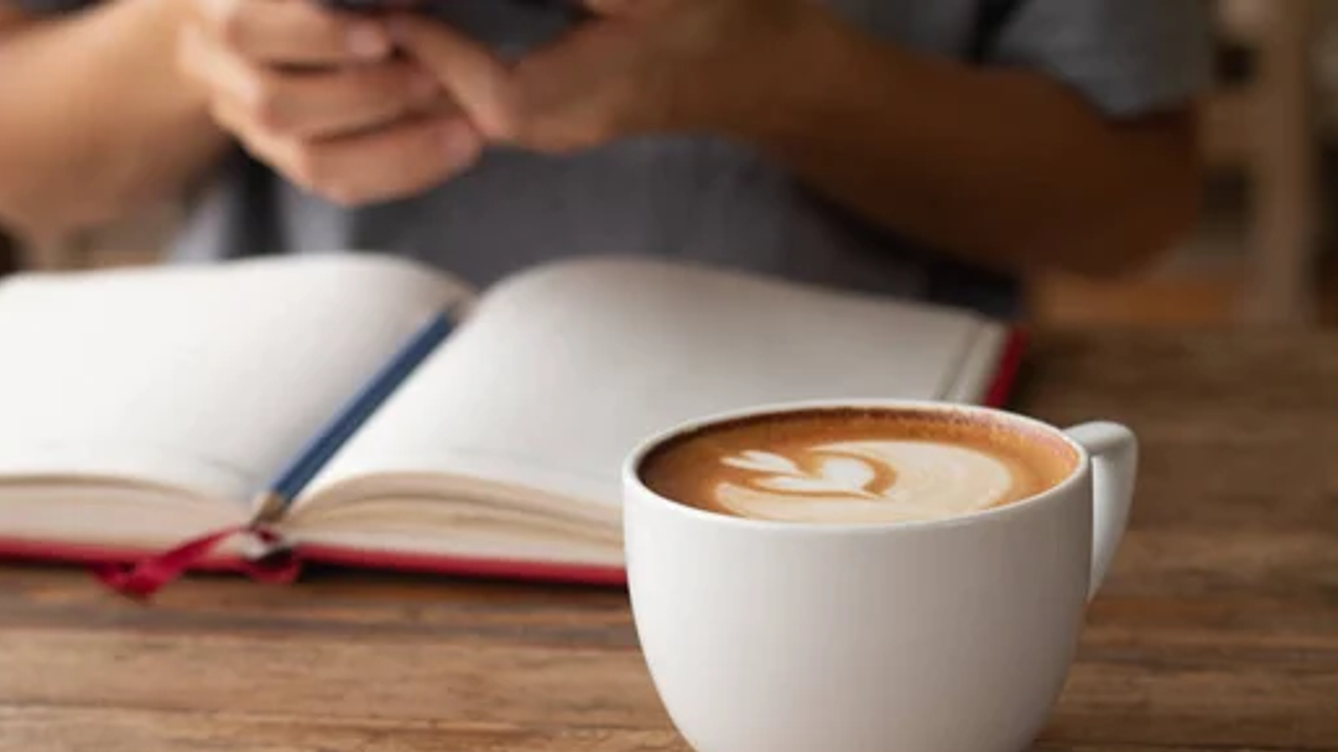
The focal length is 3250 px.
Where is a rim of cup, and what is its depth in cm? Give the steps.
Position in the image: (857, 404)
Endpoints: (623, 467), (1086, 456)
Size in the image = sqrt((1086 - 623)^2 + (467 - 456)^2) = 463 px
Physical size: about 9.6 cm
Depth = focal length * physical size / size in the image = 3250 * 9.6 / 463 = 67.4 cm
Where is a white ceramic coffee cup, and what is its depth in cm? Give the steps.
Position in the image: (870, 631)
Endpoints: (657, 683), (1105, 573)
Size in the image = sqrt((1105 - 657)^2 + (683 - 573)^2) = 461 px
Physical size: about 9.2 cm
Depth = focal length * physical size / size in the image = 3250 * 9.2 / 461 = 64.9 cm
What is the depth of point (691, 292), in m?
0.94
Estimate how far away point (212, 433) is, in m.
0.86
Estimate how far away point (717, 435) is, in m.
0.70
